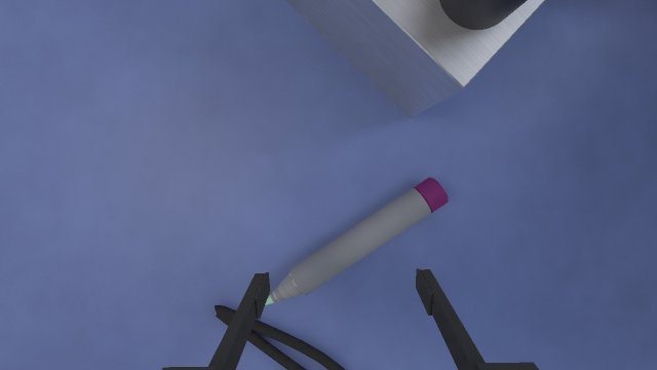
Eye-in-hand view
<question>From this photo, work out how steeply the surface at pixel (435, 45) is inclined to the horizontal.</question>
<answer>About 0°.</answer>
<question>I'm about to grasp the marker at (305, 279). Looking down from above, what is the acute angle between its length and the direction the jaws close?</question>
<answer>About 32°.</answer>
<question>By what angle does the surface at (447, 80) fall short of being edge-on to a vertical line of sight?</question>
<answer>About 1°.</answer>
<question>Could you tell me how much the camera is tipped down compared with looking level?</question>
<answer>About 87°.</answer>
